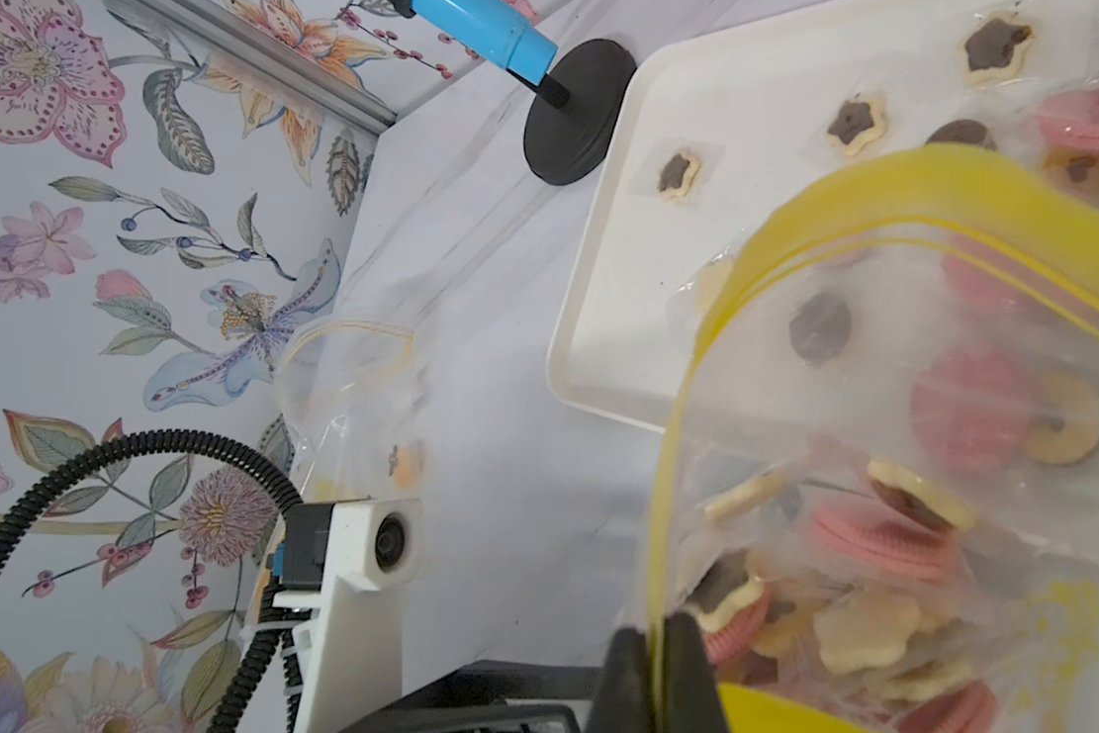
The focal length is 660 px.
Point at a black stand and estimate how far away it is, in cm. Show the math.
Location: (580, 92)
Endpoints: (548, 183), (597, 39)
Size in the image = sqrt((597 - 548)^2 + (183 - 39)^2) = 152 px
Physical size: about 11.1 cm
Distance from the camera = focal length * physical size / size in the image = 660 * 11.1 / 152 = 48.2 cm
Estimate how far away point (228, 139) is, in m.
0.72
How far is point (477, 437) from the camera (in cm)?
47.0
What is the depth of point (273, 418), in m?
0.72
